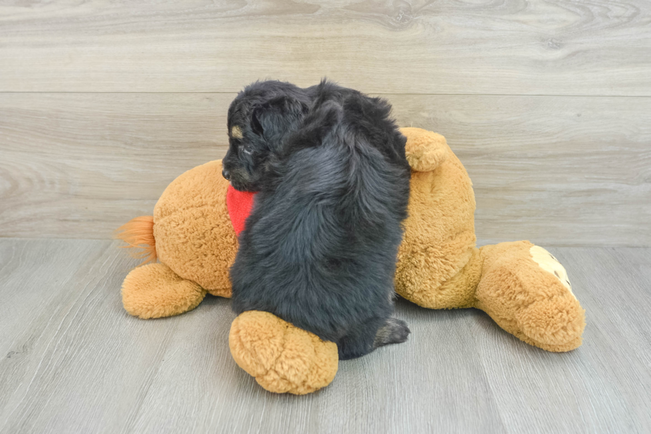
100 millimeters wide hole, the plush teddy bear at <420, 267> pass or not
no
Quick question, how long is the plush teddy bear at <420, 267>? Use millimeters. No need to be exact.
465 millimeters
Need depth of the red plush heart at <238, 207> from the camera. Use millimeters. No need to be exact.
639 millimeters
